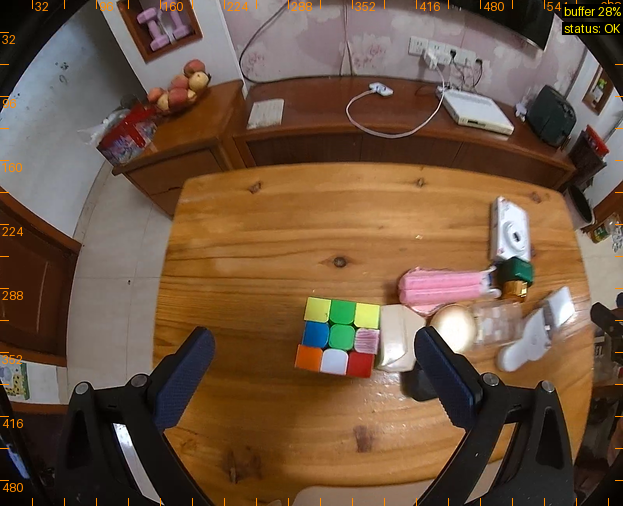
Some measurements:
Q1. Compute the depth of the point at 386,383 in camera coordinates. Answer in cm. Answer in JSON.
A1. {"answer_cm": 19.2}

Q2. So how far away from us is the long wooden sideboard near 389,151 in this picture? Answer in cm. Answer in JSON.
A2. {"answer_cm": 79.6}

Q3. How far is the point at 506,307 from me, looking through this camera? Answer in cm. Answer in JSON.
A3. {"answer_cm": 19.9}

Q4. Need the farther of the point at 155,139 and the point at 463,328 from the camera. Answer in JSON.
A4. {"answer": "point at 155,139"}

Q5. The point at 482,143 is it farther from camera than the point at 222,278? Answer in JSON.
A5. {"answer": true}

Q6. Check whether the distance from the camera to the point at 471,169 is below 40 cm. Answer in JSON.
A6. {"answer": false}

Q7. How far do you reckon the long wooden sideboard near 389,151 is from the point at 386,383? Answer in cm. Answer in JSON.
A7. {"answer_cm": 82.8}

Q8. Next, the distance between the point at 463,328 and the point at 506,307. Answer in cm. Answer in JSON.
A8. {"answer_cm": 8.1}

